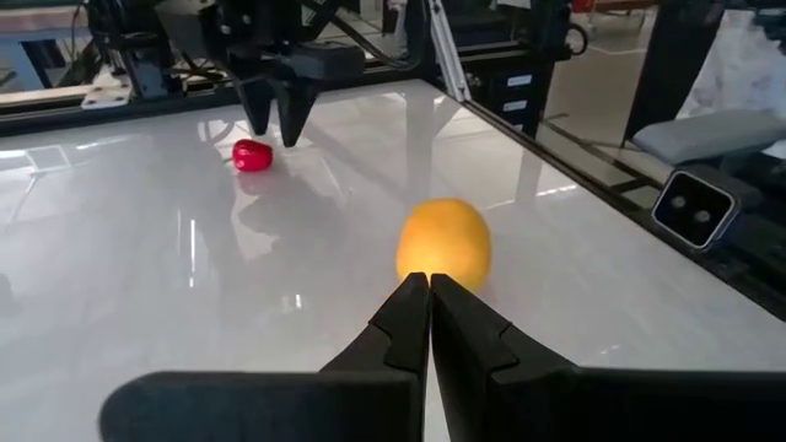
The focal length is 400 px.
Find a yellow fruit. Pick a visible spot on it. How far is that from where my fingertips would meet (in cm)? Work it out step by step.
Where the fingertips would meet: pixel (432, 293), depth ≈ 11.0 cm
Yellow fruit: pixel (446, 237), depth ≈ 21.3 cm
Forward = object depth - fingertip depth = 21.3 - 11.0 = 10.3 cm
Right of the fingertips ≈ 1.7 cm
Down from the fingertips ≈ -1.2 cm
Straight-line distance = √(forward² + right² + down²) = √(10.3² + 1.7² + (-1.2)²) = 10.5 cm
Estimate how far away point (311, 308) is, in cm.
23.9
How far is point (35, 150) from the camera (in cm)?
41.0
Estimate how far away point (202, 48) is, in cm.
28.4
